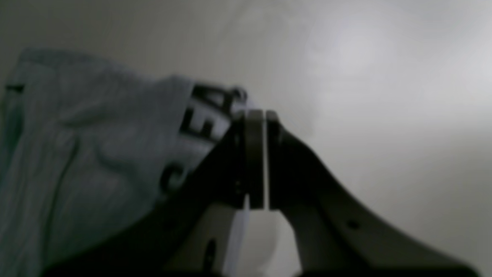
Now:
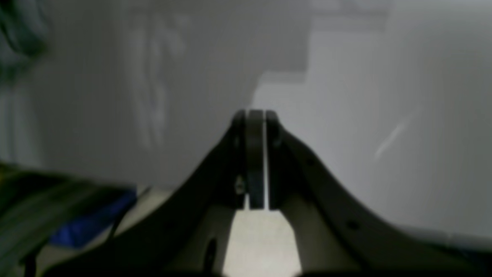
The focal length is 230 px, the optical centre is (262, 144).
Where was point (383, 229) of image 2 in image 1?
on the gripper
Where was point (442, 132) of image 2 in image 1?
out of view
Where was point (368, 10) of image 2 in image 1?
out of view
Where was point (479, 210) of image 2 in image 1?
out of view
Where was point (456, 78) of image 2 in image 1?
out of view
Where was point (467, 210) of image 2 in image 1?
out of view
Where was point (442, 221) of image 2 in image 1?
out of view
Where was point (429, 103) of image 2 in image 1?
out of view
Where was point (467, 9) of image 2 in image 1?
out of view
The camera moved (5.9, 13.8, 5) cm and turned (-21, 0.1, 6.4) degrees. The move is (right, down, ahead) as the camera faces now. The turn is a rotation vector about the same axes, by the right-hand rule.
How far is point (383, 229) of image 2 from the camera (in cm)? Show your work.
Same point in image 1: it moves with the camera, so can't triangulate
Depth ≈ 5.6 cm
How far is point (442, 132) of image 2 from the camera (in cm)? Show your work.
Same point in image 1: out of view, so can't triangulate
Depth ≈ 19.0 cm
